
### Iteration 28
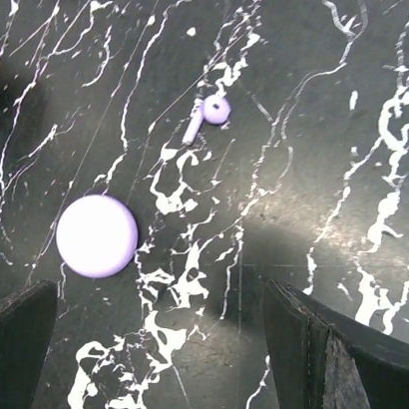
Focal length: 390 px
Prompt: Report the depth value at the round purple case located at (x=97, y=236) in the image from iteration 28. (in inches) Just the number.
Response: 9


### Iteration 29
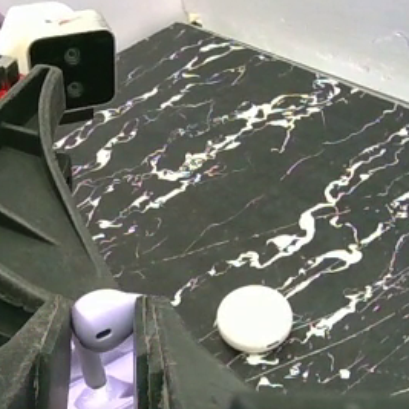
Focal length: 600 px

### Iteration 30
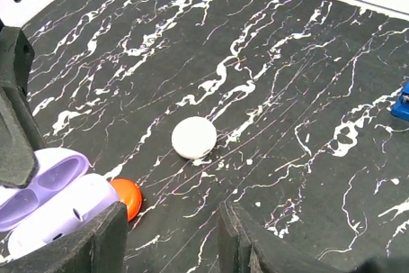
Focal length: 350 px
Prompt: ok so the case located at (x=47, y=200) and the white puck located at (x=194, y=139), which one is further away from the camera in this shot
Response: white puck

